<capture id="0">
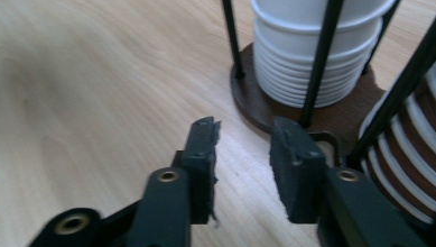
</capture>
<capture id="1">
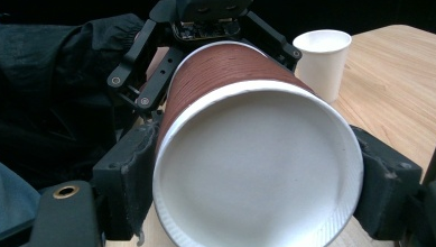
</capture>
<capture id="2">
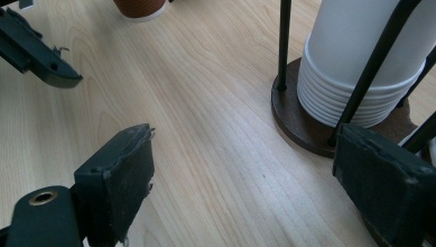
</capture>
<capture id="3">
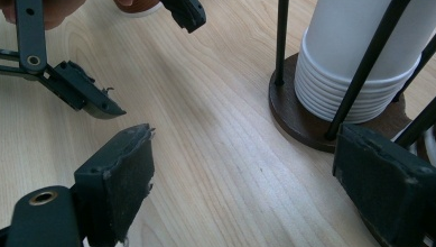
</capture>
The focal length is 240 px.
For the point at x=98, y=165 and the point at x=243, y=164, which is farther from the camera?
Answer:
The point at x=243, y=164
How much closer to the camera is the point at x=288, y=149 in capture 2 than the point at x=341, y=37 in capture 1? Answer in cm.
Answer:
14 cm
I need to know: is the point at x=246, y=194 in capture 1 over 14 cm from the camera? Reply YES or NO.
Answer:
NO
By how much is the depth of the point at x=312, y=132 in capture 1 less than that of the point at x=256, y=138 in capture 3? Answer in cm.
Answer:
13 cm
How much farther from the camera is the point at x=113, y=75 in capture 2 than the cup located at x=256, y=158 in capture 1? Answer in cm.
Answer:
20 cm
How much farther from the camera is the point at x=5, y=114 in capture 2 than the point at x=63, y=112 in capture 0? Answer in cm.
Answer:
4 cm
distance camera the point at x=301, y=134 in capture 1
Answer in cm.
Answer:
Around 7 cm
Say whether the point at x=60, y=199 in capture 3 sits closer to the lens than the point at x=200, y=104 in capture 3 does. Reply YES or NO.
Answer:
YES
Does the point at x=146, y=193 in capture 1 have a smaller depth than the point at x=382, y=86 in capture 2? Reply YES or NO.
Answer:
YES
